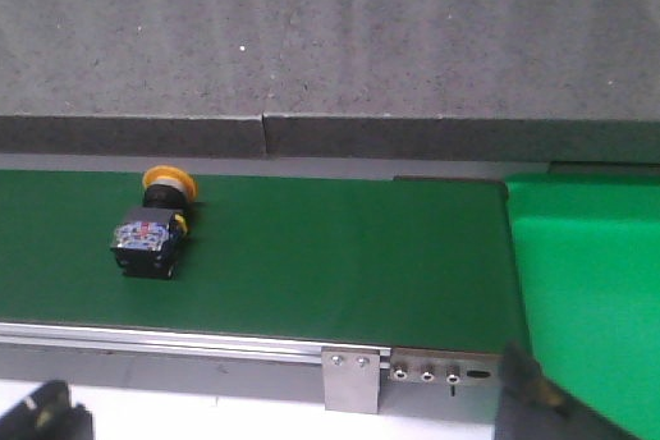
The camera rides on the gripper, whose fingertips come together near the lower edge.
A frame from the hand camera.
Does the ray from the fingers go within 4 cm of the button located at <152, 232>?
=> No.
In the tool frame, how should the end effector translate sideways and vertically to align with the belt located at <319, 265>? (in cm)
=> The sideways and vertical offset from the gripper's axis to the belt located at <319, 265> is 2.3 cm to the right and 8.1 cm down.
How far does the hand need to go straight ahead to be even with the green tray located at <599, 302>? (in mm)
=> Looks like 312 mm.
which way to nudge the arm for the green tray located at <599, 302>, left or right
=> Right for the green tray located at <599, 302>.
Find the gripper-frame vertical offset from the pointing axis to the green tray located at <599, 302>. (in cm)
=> Go 12.2 cm down.
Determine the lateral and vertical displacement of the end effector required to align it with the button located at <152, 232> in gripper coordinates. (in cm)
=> Shift 8.3 cm to the left and 5.9 cm down.
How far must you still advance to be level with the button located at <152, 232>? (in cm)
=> The button located at <152, 232> is 27.7 cm ahead.
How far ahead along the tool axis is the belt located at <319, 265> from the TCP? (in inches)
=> Looks like 10.9 in.
